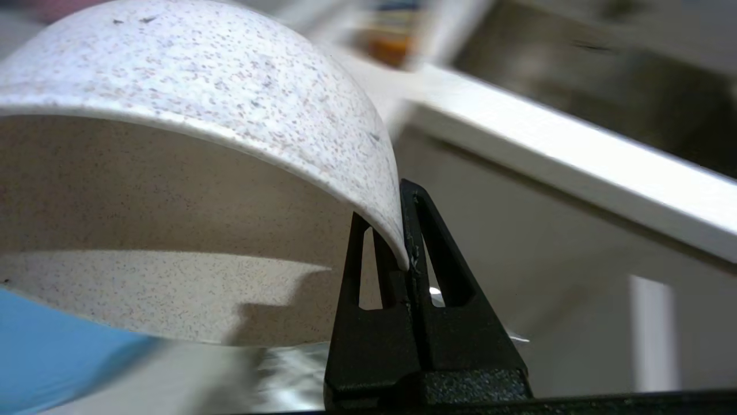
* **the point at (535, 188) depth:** 43.0 cm
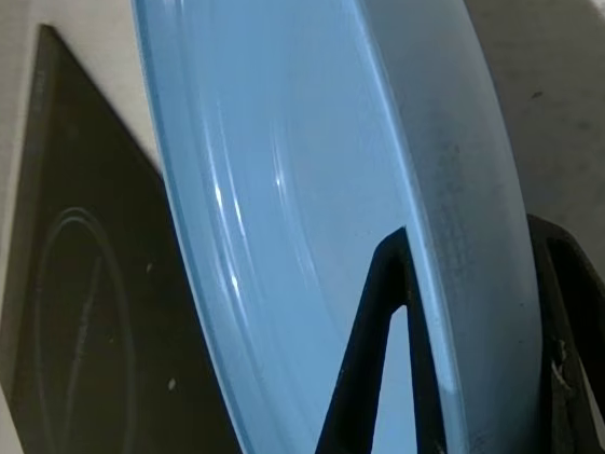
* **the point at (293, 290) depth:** 21.5 cm
